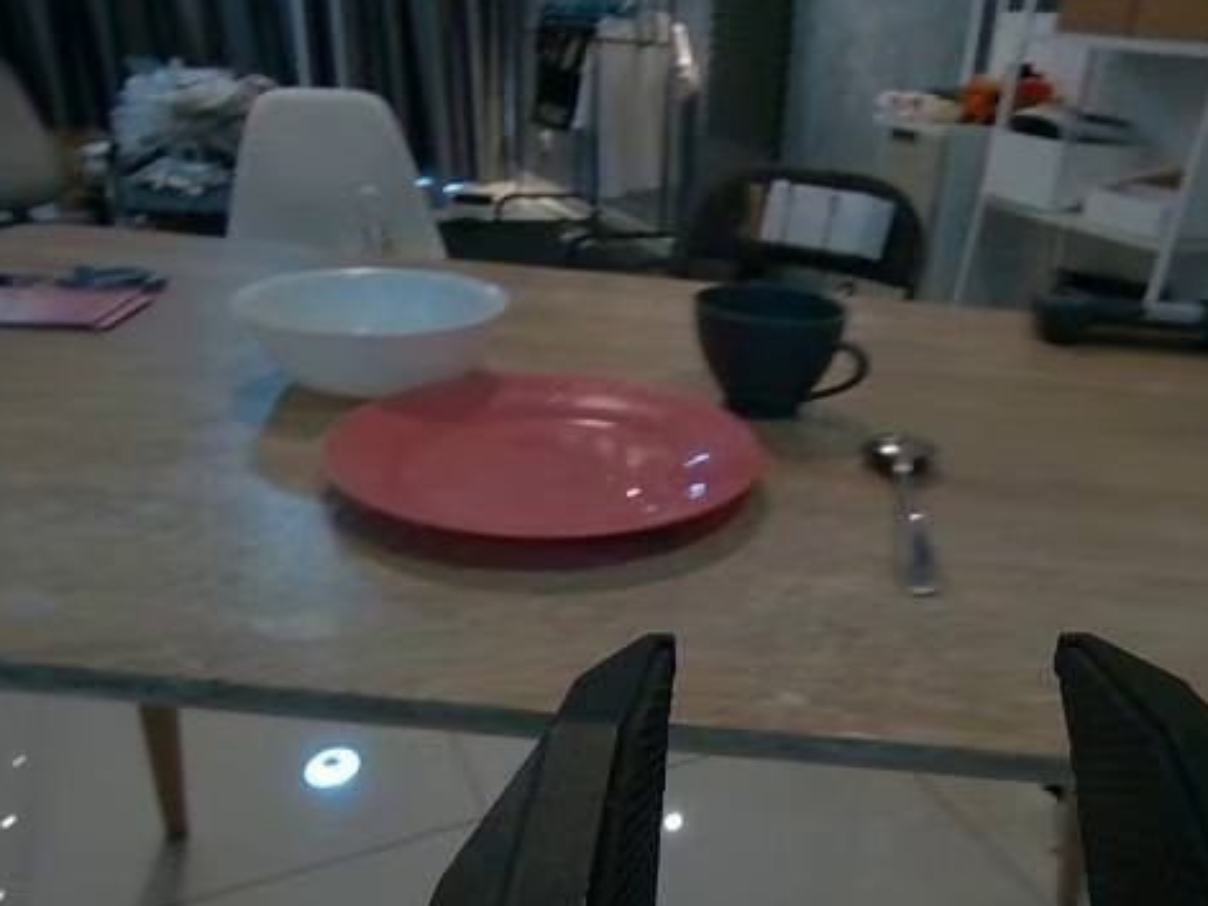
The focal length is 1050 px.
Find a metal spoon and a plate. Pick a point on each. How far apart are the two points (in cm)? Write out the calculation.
Metal spoon: pixel (899, 456), depth ≈ 55.1 cm
Plate: pixel (541, 456), depth ≈ 53.6 cm
Difference in the image plane ≈ 18.5 cm
Depth difference = 55.1 − 53.6 = 1.5 cm
Distance = √(difference in the image plane² + depth difference²) = √(18.5² + 1.5²) = 18.6 cm
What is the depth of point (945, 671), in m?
0.39
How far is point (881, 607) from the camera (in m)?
0.43
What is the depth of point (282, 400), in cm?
59.1
